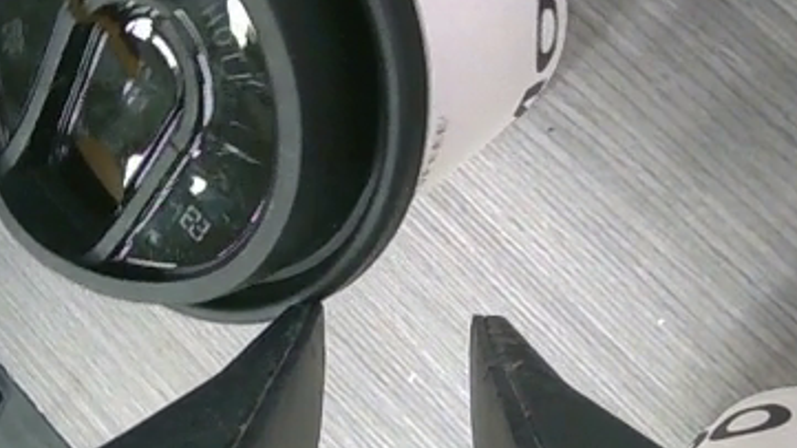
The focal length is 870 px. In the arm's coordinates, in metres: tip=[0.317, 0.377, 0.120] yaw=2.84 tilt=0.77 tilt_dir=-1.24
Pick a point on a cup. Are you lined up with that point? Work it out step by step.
Cup: at (241, 32)
Spot straight below the gripper: (583, 208)
Gap right in the picture ≈ -0.010 m
Gap up in the picture ≈ 0.052 m
Picture right, in the arm's axes = (cos(yaw), sin(yaw)) = (cos(2.84), sin(2.84)) = (-0.955, 0.297)
Picture up, in the arm's axes = (-sin(yaw), cos(yaw)) = (-0.297, -0.955)
Move = gap right · picture right + gap up · picture up = -0.010 · (-0.955, 0.297) + 0.052 · (-0.297, -0.955) = (-0.006, -0.053) m
Goal = tip + move = (0.317, 0.377) + (-0.006, -0.053) = (0.311, 0.324) m
Distance to move = √((-0.006)² + (-0.053)²) = 0.053 m
Lined up (within 0.02 m)? 0.053 ≥ 0.02, so no
